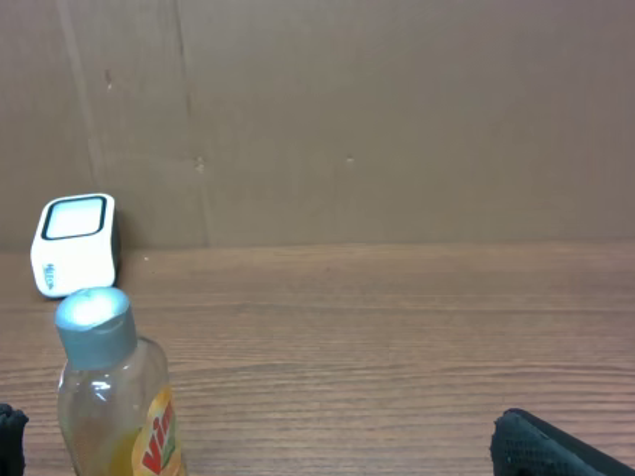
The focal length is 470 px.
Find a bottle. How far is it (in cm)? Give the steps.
Location: (117, 418)
Edges: (59, 423), (171, 397)
Span in the image = √((171 - 59)² + (423 - 397)²) = 115 px
True span ≈ 4.9 cm
Depth = focal length · true span / span in the image = 470 · 4.9 / 115 = 20.0 cm
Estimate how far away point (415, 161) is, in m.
0.578
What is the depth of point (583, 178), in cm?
56.2
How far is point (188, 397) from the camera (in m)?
0.382
